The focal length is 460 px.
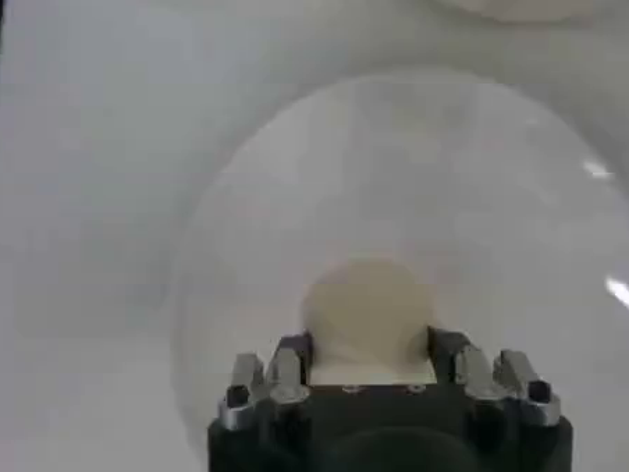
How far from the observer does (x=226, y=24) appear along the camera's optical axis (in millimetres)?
274

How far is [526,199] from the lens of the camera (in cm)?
27.7

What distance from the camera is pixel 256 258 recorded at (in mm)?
267

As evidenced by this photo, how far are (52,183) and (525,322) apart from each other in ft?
0.966

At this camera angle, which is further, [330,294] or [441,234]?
[441,234]

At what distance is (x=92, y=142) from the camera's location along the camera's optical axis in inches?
10.53

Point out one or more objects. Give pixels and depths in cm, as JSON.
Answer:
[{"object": "bun", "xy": [366, 316], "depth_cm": 20.5}]

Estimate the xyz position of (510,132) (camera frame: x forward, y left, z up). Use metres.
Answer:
(0.272, -0.121, 0.064)

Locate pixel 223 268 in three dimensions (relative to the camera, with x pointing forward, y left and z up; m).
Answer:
(0.266, 0.052, -0.018)

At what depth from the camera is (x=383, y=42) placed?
27.8 centimetres

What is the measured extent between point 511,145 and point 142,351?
252 millimetres

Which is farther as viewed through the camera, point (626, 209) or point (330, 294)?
point (626, 209)

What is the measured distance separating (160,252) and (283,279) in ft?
0.235

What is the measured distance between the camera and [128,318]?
267mm

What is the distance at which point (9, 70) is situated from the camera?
266mm

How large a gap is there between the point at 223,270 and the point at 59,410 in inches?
4.70

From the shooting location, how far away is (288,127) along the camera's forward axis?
266 millimetres

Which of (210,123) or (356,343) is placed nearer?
(356,343)
